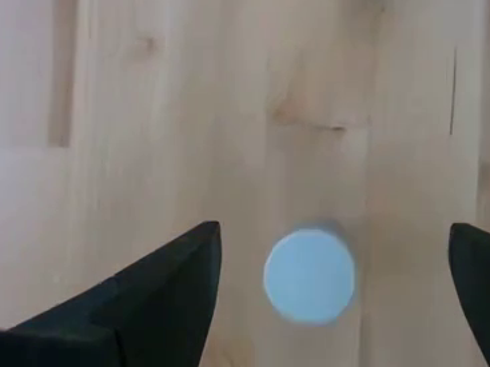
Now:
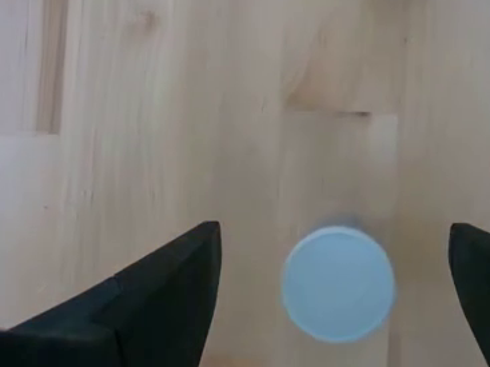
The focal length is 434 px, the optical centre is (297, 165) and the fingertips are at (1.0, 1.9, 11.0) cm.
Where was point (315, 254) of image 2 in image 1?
[289, 253]
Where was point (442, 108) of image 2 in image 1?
[406, 124]
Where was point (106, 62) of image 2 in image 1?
[110, 82]
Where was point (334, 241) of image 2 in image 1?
[305, 242]
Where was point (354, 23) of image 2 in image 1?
[329, 49]
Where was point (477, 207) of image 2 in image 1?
[436, 209]
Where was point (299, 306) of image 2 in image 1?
[279, 295]
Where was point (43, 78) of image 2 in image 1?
[55, 97]
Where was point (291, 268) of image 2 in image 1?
[270, 266]
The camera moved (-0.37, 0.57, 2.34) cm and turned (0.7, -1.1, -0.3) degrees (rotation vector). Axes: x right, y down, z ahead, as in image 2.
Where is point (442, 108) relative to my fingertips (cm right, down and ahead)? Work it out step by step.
Same point in image 1: (406, 124)
Lens distortion: small
With the camera's turn undone = (406, 124) rotated by (-0.7, 1.1, 0.3) degrees = (415, 130)
Shift in x = 415 - 442 = -27 px
Pixels from centre = 415 - 297 = 118 px
Depth = (focal length · move right - pixels from centre · move ahead) / shift = (434 · (-0.37) - 118 · 2.34) / (-27) = (-160.58 - 276.12) / (-27) = -436.7 / (-27) = 16.2 cm
Right of the camera = (x - centre x) · depth / focal length = (442 - 297) · 16.2 / 434 = 5.4 cm
Down from the camera = (y - centre y) · depth / focal length = (108 - 165) · 16.2 / 434 = -2.1 cm
Offset = (right, down, depth) - fingertips = (5.4, -2.1, 16.2) - (1.0, 1.9, 11.0) = (4.4, -4.0, 5.2) cm
Would the fingertips close on that exact spot? no
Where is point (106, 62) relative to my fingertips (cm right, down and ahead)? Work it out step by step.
Same point in image 1: (110, 82)
Lens distortion: small
With the camera's turn undone = (110, 82) rotated by (-0.7, 1.1, 0.3) degrees = (121, 87)
Shift in y = 87 - 62 = 25 px
Pixels from centre = 87 - 165 = -78 px
Depth = (focal length · move down - pixels from centre · move ahead) / shift = (434 · 0.57 - (-78) · 2.34) / 25 = (247.38 - (-182.52)) / 25 = 429.9 / 25 = 17.2 cm
Right of the camera = (x - centre x) · depth / focal length = (106 - 297) · 17.2 / 434 = -7.6 cm
Down from the camera = (y - centre y) · depth / focal length = (62 - 165) · 17.2 / 434 = -4.1 cm
Offset = (right, down, depth) - fingertips = (-7.6, -4.1, 17.2) - (1.0, 1.9, 11.0) = (-8.6, -6.0, 6.2) cm
Would the fingertips close on that exact spot? no
